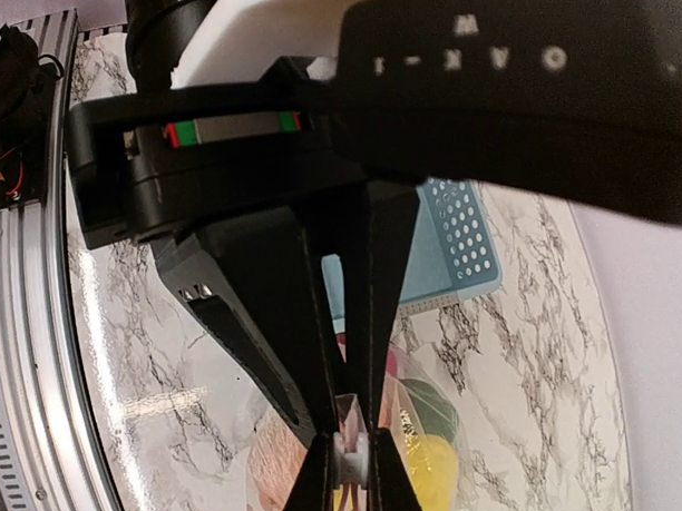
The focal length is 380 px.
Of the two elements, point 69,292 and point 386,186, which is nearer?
point 386,186

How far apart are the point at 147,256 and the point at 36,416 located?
0.667 ft

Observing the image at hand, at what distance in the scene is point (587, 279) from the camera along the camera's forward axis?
0.54 meters

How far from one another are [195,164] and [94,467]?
1.201 feet

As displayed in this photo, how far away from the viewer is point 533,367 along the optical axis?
454mm

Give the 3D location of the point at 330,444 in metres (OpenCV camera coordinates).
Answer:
(-0.002, 0.046, 0.086)

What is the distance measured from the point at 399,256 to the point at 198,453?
0.32 meters

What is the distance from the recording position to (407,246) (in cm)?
10.2

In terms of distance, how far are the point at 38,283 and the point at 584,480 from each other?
759 mm

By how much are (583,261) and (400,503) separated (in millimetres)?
613

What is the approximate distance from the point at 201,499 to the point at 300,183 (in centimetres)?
35.4

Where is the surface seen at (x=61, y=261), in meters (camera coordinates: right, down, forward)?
(-0.280, 0.006, 0.316)

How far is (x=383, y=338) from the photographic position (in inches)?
4.05

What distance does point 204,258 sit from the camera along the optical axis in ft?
0.24

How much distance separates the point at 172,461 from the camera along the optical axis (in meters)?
0.30

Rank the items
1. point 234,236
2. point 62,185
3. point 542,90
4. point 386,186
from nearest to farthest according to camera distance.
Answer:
1. point 542,90
2. point 234,236
3. point 386,186
4. point 62,185

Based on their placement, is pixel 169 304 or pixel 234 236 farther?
pixel 169 304

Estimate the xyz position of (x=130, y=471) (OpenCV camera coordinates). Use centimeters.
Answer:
(-19.8, 20.4, 28.5)

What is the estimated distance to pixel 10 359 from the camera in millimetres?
271

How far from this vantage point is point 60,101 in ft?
1.15

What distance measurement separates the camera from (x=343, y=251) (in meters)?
0.10

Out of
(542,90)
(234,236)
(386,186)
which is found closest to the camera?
(542,90)

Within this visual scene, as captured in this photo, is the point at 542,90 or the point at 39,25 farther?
the point at 39,25
